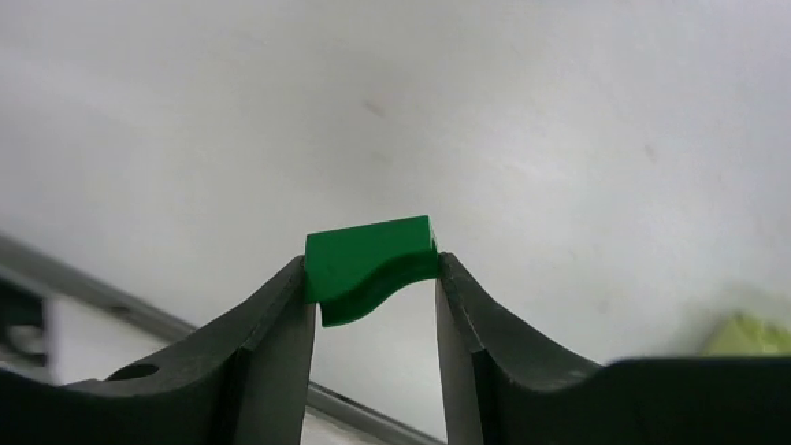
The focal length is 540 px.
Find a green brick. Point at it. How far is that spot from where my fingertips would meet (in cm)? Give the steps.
Where the fingertips would meet: at (376, 265), depth: about 14.9 cm
Green brick: at (370, 260), depth: about 13.5 cm
Ahead = object depth - fingertip depth = 13.5 - 14.9 = -1.4 cm
Right of the fingertips: about -0.1 cm
Down from the fingertips: about -0.3 cm
Straight-line distance = sqrt(ahead^2 + right^2 + down^2) = sqrt((-1.4)^2 + (-0.1)^2 + (-0.3)^2) = 1.4 cm
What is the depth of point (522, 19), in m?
0.21
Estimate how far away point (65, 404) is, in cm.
4.2
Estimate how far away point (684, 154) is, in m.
0.23
